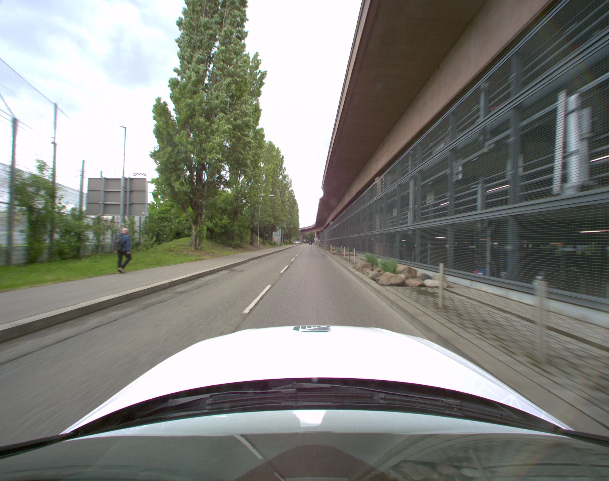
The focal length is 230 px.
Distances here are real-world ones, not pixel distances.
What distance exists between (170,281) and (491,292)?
31.7 ft

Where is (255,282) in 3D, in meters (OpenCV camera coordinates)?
(-1.98, 1.60, 8.45)

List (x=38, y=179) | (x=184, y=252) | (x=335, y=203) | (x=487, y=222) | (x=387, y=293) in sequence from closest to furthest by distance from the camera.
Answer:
1. (x=387, y=293)
2. (x=487, y=222)
3. (x=38, y=179)
4. (x=184, y=252)
5. (x=335, y=203)

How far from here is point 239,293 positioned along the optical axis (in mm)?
6727

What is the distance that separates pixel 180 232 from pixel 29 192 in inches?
596

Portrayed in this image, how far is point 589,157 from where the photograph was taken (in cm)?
408

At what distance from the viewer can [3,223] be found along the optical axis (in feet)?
29.6

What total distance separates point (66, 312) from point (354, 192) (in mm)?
29396

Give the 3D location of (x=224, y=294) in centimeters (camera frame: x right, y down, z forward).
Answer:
(-247, 159, 666)

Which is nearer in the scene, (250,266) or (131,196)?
(131,196)

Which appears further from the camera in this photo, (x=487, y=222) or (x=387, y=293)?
(x=487, y=222)

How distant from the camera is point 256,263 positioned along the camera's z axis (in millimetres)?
15480

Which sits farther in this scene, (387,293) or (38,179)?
(38,179)

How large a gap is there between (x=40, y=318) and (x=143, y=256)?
39.0 feet

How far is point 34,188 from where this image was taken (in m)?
10.1

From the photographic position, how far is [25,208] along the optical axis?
32.0 feet

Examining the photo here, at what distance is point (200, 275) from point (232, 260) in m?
6.43

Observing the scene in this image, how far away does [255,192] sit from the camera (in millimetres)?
29125

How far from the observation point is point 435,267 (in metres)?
8.89

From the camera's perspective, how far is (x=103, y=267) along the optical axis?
1038cm

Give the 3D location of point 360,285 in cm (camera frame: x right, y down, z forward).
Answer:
(178, 157, 787)

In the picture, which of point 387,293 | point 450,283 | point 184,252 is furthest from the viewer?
point 184,252

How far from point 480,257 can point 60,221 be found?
63.1 feet
